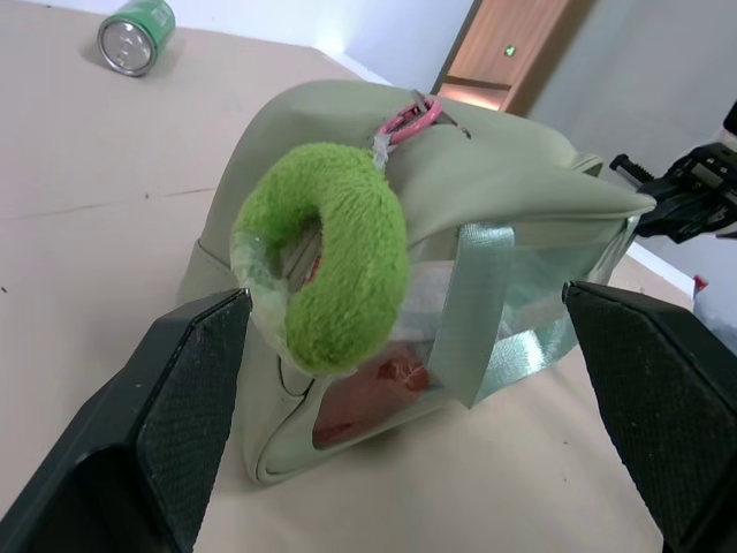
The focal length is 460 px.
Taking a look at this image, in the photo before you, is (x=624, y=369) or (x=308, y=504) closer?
(x=624, y=369)

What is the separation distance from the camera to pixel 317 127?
14.6 cm

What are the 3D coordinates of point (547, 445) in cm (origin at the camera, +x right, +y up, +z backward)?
(10.7, -10.5, -27.7)

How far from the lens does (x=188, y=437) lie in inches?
2.70

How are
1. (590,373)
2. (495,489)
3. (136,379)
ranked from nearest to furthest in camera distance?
(136,379), (590,373), (495,489)

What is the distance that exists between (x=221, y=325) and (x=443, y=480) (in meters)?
0.183

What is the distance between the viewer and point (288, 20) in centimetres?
74.2

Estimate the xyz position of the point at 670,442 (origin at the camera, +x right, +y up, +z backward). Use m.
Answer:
(0.045, -0.026, -0.068)

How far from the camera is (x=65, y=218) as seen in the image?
25.5 cm

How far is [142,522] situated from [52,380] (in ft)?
0.525

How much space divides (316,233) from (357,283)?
0.021 metres

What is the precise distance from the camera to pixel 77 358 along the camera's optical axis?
7.67 inches

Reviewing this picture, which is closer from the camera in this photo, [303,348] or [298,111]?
[303,348]

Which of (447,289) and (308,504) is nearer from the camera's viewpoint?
(447,289)

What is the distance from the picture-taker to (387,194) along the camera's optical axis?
0.106 metres

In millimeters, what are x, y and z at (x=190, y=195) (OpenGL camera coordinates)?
(-129, 57, -319)

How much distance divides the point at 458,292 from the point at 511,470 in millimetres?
154

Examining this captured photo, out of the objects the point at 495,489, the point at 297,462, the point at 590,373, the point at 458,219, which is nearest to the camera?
the point at 590,373

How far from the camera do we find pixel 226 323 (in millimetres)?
87

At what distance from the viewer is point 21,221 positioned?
24.0cm

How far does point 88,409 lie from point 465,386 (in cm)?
14.0

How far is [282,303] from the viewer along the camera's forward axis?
10.9 cm

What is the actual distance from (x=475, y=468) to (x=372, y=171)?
0.193m
